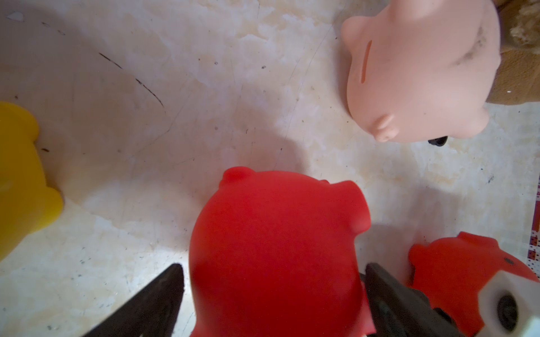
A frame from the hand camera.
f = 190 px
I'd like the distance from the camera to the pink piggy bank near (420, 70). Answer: 127 millimetres
